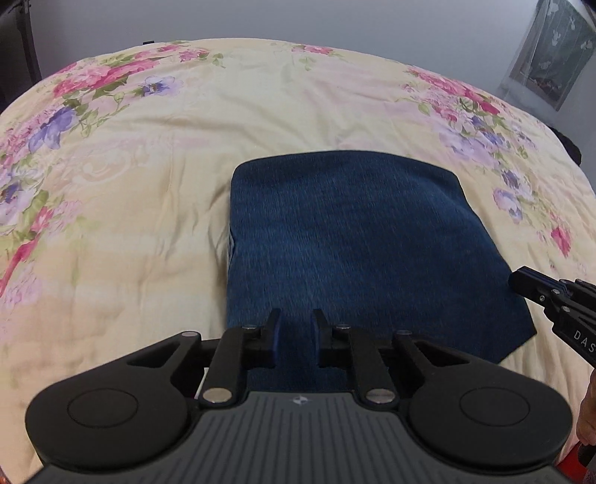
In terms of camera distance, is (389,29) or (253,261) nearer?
(253,261)

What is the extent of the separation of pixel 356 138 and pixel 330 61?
0.29 metres

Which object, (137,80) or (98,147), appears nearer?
(98,147)

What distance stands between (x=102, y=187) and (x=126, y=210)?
0.05 m

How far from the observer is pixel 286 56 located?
48.4 cm

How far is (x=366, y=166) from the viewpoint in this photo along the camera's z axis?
258mm

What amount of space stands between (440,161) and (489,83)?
206.5cm

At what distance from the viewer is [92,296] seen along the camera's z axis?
7.02 inches

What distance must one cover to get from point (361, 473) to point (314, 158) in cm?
25.7

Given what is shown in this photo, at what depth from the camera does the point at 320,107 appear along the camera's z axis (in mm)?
382

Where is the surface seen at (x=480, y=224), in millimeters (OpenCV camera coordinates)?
(204, -27, 265)

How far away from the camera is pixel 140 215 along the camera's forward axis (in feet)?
0.76

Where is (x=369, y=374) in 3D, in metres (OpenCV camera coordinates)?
(0.019, 0.035, 0.069)

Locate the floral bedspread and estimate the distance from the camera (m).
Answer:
(130, 185), 0.248 m

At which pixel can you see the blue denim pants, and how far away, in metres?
[346, 242], 0.222 metres

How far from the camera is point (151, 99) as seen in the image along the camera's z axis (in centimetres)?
33.7

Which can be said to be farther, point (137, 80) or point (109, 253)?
point (137, 80)

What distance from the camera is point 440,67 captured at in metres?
1.47

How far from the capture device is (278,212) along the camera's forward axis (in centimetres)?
23.4
